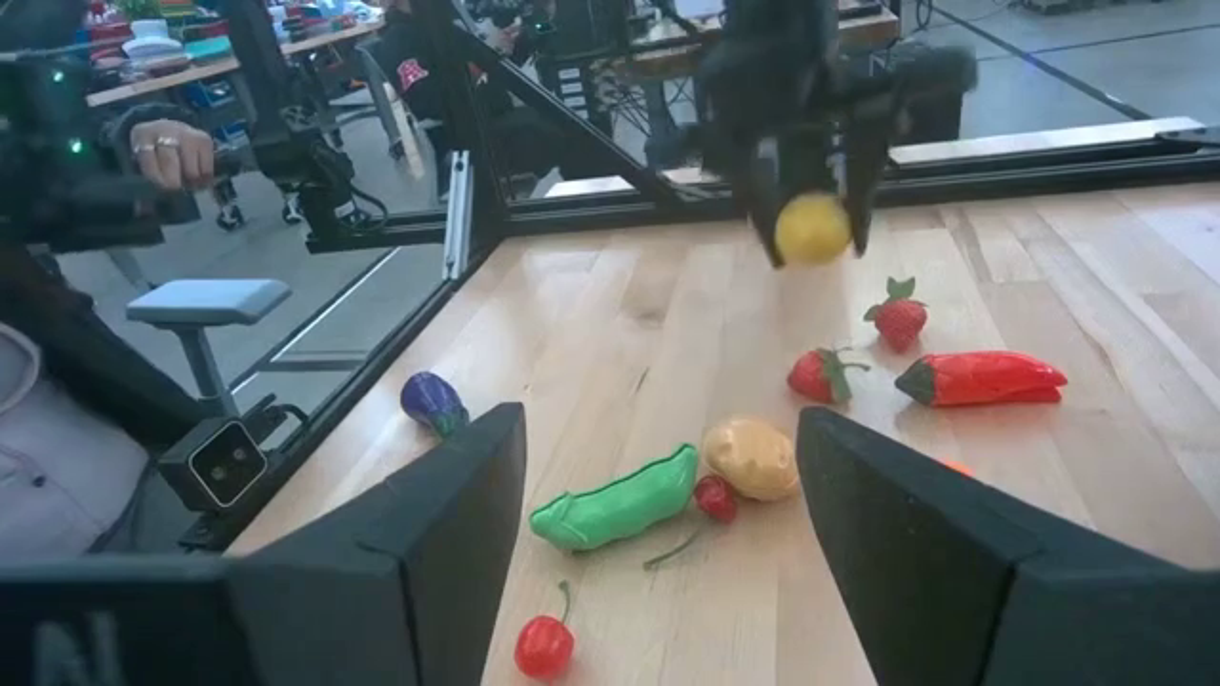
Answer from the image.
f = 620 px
Query: What gripper opening do I need for the pea pod at (591, 517)?
Result: Approximately 1.1 inches.
Query: Determine the length of the pea pod at (591, 517).
Result: Somewhere around 3.3 inches.
Query: Let's figure out how wide the yellow lemon at (811, 225) is.
Result: 1.6 inches
Query: i need the depth for the yellow lemon at (811, 225)
Result: The yellow lemon at (811, 225) sits about 13.7 inches away.
Query: How wide is the red pepper at (967, 378), so I know how far to open the claw?
Result: Best guess: 1.1 inches.
